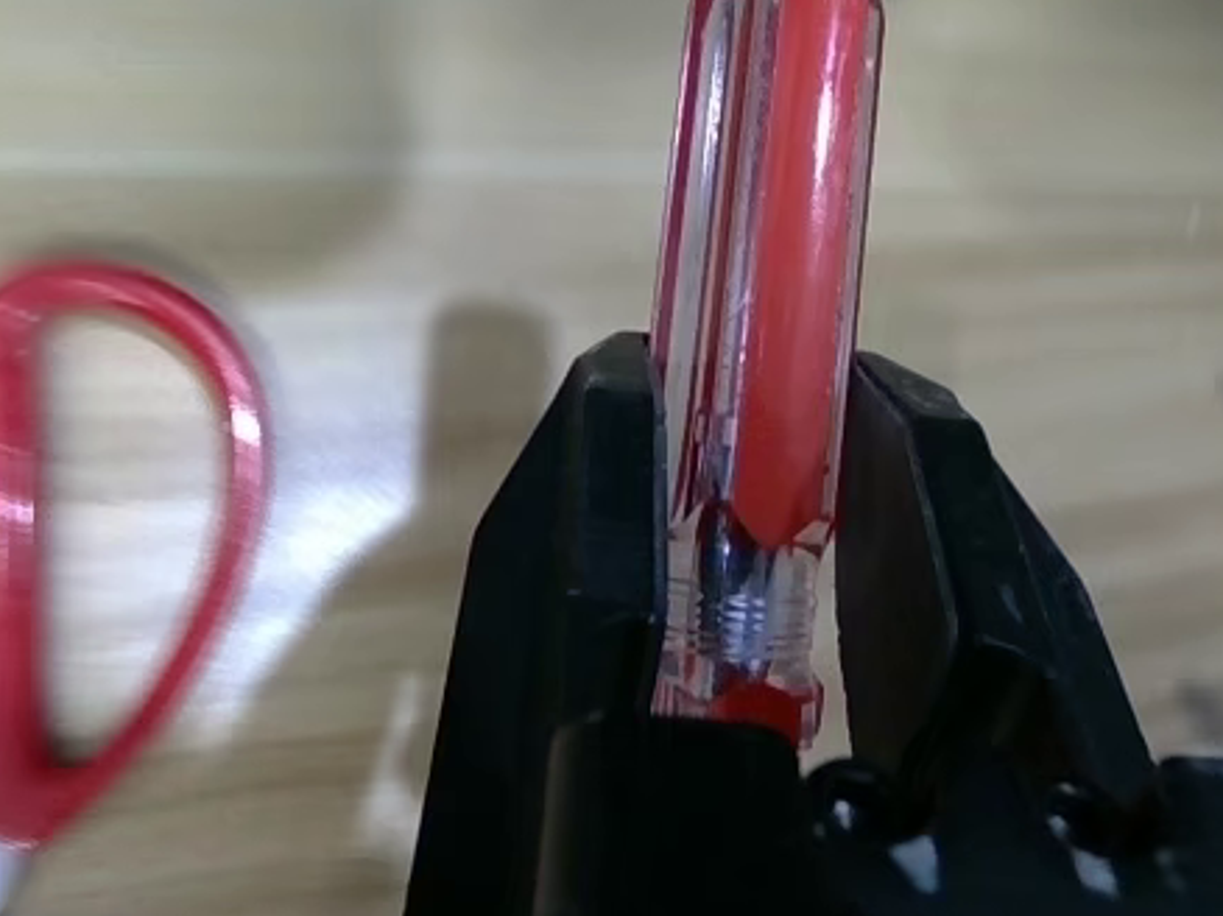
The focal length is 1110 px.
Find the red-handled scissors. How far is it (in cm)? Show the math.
Pixel: (23, 788)
Edge pixels: (26, 269), (26, 861)
Size in pixels = 861 - 269 = 592 px
Actual size ≈ 9.3 cm
Distance from the camera = focal length × actual size / size in pixels = 1110 × 9.3 / 592 = 17.4 cm
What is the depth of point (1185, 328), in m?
0.27
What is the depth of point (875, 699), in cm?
9.7
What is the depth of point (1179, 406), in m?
0.26
